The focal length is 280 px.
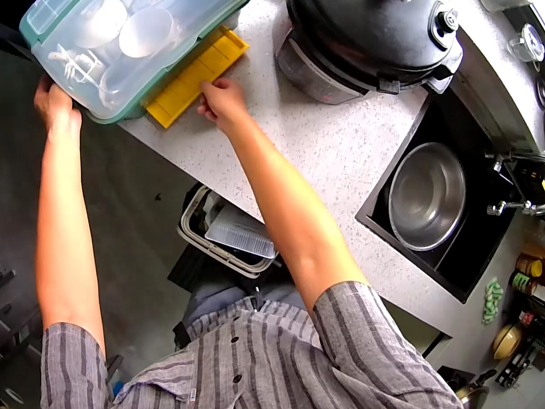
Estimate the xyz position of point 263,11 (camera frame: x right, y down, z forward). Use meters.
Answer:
(-0.016, -0.417, 0.494)

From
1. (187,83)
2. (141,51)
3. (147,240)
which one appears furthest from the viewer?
(147,240)

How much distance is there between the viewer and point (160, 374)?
0.781 ft

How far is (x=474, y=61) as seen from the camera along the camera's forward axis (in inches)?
17.07

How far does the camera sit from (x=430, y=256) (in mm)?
893

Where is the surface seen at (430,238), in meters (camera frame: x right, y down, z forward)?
(0.516, 0.117, 0.796)

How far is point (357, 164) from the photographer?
586mm

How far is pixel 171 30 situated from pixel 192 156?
0.836 ft

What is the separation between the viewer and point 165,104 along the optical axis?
490mm

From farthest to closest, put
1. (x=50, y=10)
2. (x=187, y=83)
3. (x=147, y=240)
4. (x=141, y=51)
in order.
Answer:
1. (x=147, y=240)
2. (x=187, y=83)
3. (x=141, y=51)
4. (x=50, y=10)

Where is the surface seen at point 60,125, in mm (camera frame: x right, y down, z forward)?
(-302, -109, 297)

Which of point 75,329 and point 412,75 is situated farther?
point 412,75

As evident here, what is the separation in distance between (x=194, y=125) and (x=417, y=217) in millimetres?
748

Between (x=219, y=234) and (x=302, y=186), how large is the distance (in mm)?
326

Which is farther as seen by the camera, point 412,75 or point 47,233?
point 412,75

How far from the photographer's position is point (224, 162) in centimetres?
55.0

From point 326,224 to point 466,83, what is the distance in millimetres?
600

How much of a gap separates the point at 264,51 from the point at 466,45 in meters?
0.450

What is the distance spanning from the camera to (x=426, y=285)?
2.271 feet

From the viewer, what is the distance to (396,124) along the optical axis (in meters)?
0.581

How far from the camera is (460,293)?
751 millimetres

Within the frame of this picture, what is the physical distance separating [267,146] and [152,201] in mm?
1060
